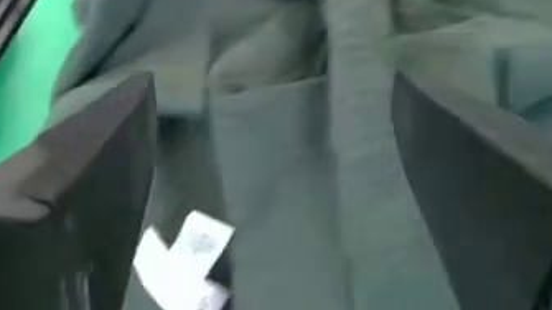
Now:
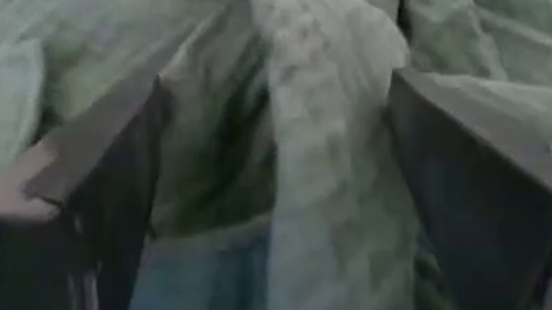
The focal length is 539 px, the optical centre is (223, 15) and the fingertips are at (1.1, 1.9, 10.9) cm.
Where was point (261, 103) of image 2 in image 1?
[320, 38]
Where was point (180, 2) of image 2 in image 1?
[271, 7]
